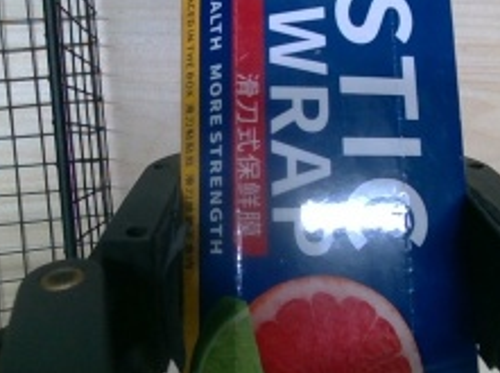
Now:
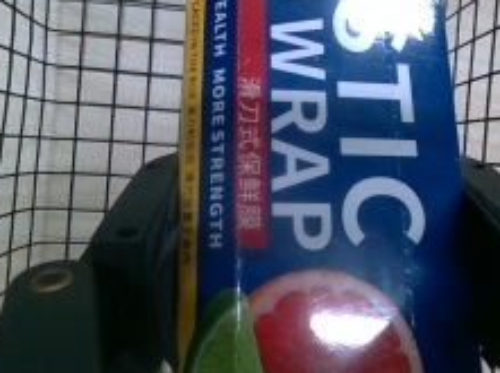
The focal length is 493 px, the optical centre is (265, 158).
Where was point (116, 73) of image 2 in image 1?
out of view
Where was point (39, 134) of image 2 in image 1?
out of view
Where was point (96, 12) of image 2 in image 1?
out of view
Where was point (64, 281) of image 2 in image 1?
on the gripper
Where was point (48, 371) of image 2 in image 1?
on the gripper
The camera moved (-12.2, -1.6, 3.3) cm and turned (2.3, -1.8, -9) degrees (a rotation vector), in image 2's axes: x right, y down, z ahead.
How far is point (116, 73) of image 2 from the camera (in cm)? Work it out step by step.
Match in image 1: out of view, so can't triangulate
Depth by eye: about 18.3 cm
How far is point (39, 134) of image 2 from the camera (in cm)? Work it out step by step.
Match in image 1: out of view, so can't triangulate
Depth by eye: about 17.9 cm
